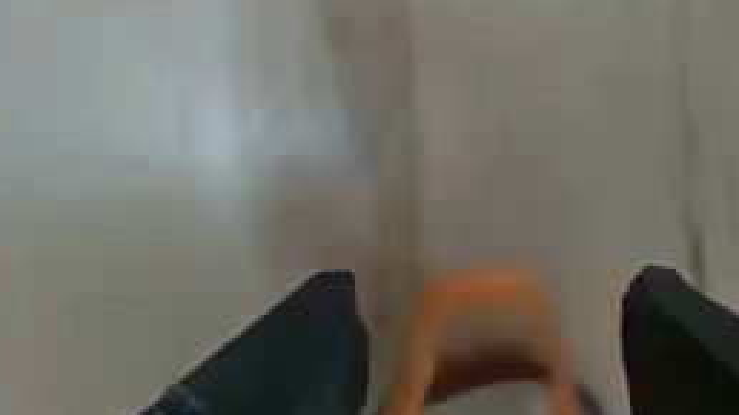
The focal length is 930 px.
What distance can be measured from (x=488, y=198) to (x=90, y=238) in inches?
2.05

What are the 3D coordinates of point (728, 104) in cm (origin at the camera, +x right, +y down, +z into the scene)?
(4.6, -1.3, 11.7)

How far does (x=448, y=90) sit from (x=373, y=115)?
0.01 meters

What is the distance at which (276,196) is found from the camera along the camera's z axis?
12.2cm

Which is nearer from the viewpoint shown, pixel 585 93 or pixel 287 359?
pixel 287 359

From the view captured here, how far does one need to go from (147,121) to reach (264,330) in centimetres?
4.5

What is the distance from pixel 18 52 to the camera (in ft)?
0.40

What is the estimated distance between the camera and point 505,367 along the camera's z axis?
0.402ft

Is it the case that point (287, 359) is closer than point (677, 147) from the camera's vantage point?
Yes

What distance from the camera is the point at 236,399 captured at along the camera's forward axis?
0.243 feet

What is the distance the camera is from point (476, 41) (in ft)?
0.39

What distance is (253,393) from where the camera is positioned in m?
0.07

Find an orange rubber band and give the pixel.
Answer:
[482, 390]

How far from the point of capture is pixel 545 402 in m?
0.12

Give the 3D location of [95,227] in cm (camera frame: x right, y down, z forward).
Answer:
(-3.5, 0.2, 12.4)

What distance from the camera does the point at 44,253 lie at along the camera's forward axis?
0.409ft

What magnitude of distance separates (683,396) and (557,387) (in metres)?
0.04
